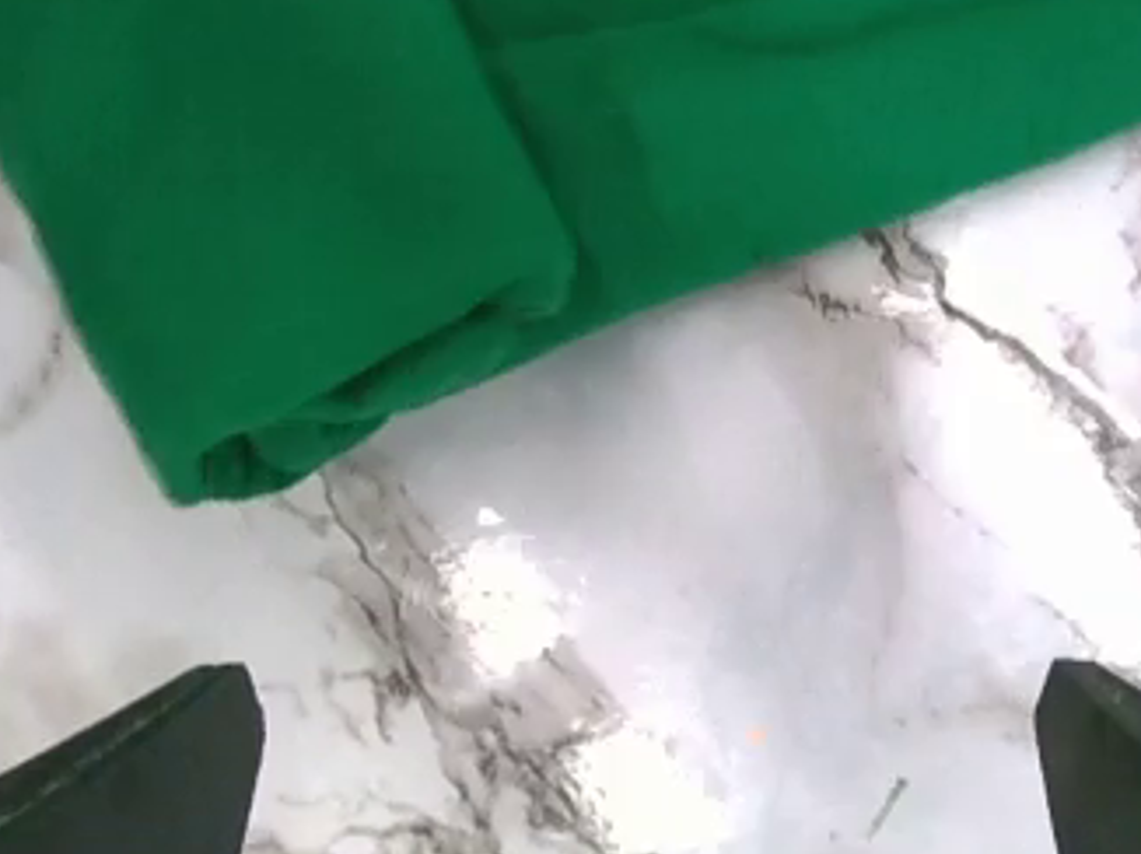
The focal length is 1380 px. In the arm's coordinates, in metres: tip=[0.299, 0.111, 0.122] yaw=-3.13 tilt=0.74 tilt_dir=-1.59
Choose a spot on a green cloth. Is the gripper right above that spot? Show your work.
Green cloth: pixel (397, 26)
Spot straight below the gripper: (654, 545)
Gap right in the image ≈ -0.038 m
Gap up in the image ≈ 0.087 m
Image right, in the arm's axes = (cos(yaw), sin(yaw)) = (cos(-3.13), sin(-3.13)) = (-1.000, -0.012)
Image up, in the arm's axes = (-sin(yaw), cos(yaw)) = (0.012, -1.000)
Move = gap right × image right + gap up × image up = -0.038 × (-1.000, -0.012) + 0.087 × (0.012, -1.000) = (0.039, -0.087) m
Target = tip + move = (0.299, 0.111) + (0.039, -0.087) = (0.338, 0.024) m
Length of the move = √(0.039² + (-0.087)²) = 0.095 m
Lined up (within 0.02 m)? 0.095 ≥ 0.02, so no
